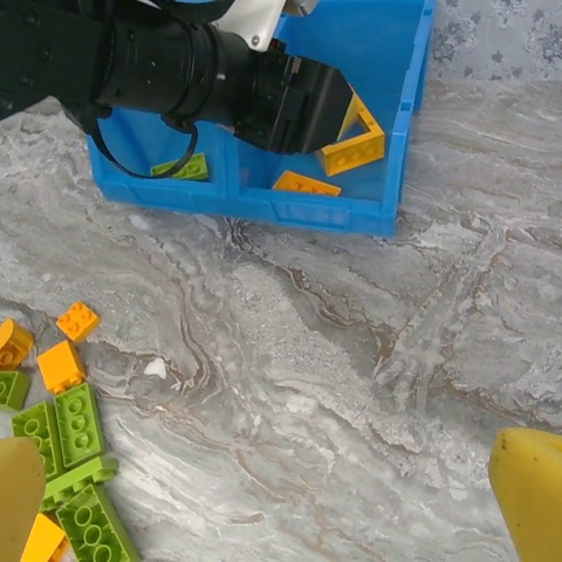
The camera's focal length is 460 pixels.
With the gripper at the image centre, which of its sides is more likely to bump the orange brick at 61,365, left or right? left
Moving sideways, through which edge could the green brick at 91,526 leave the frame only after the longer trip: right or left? right
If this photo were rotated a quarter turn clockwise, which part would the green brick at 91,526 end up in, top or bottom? top
